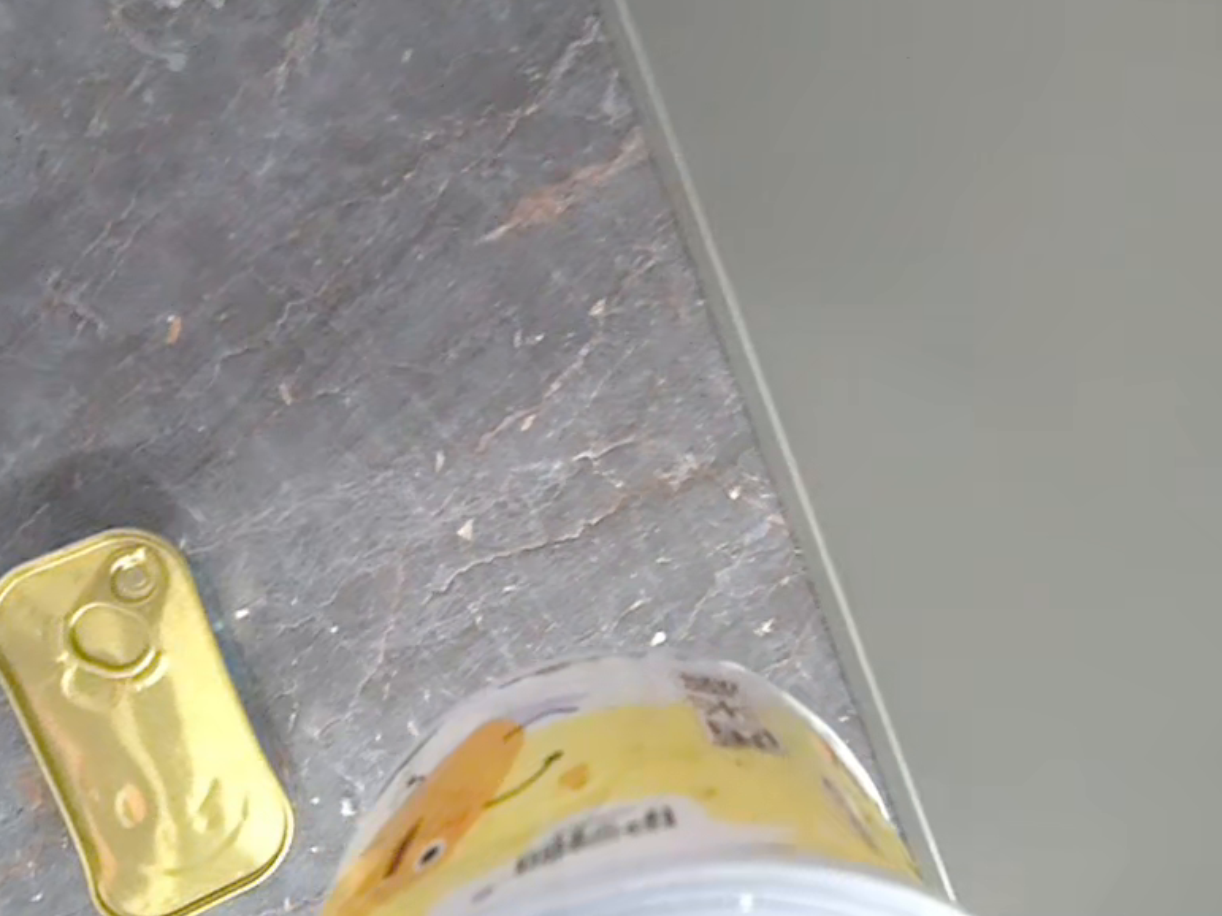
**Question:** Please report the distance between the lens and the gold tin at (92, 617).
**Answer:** It's about 29.4 cm away.

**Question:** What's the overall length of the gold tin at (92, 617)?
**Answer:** It's 10.1 cm long.

